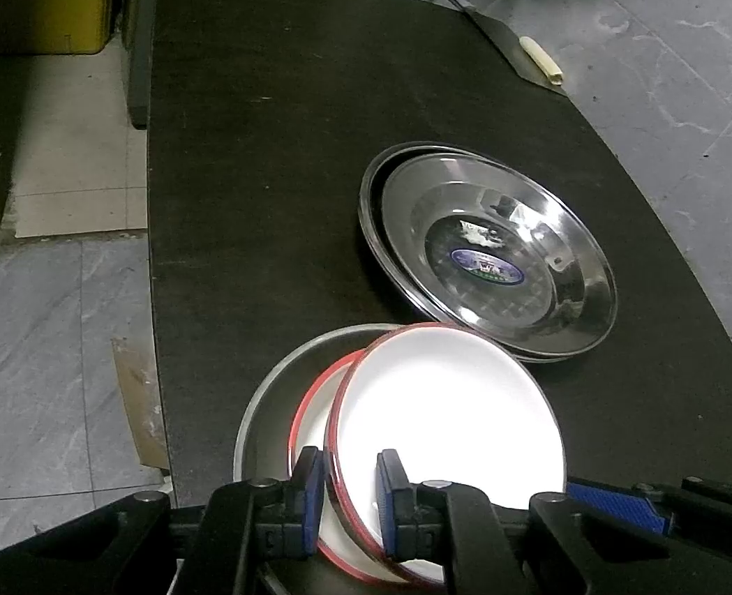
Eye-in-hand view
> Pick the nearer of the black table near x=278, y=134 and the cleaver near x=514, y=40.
black table
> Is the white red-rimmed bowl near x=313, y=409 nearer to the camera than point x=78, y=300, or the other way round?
white red-rimmed bowl near x=313, y=409
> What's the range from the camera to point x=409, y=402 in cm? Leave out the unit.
17
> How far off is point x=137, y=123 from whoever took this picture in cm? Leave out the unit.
135
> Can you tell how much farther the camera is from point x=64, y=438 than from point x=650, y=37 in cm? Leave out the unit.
36
